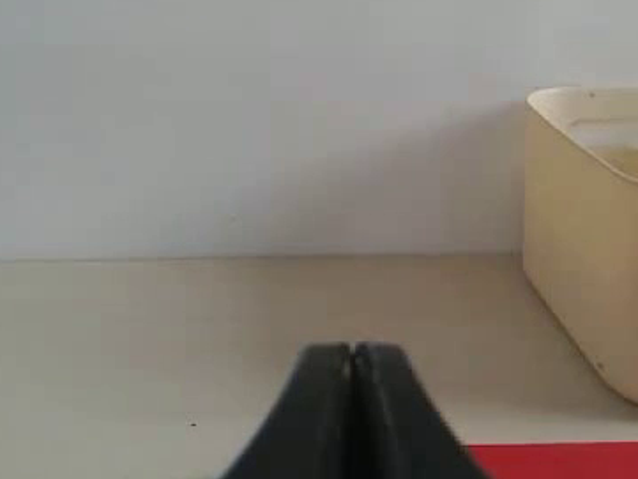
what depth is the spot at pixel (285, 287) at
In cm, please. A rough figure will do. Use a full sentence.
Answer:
The spot at pixel (285, 287) appears at a camera distance of 66 centimetres.
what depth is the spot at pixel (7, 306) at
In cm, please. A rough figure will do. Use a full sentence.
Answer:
The spot at pixel (7, 306) appears at a camera distance of 63 centimetres.
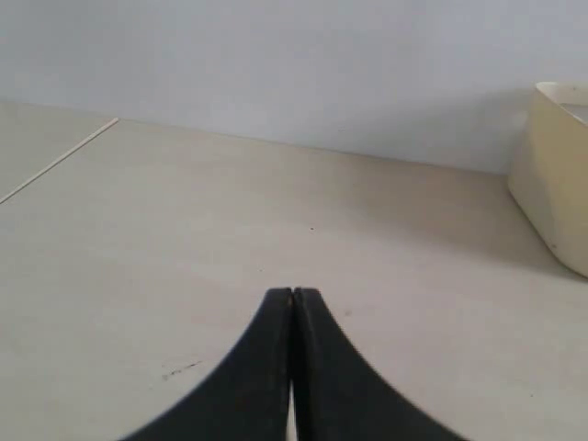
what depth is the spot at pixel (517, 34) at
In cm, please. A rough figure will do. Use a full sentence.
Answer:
The spot at pixel (517, 34) appears at a camera distance of 57 centimetres.
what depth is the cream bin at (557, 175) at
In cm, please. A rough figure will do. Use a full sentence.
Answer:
The cream bin at (557, 175) appears at a camera distance of 49 centimetres.
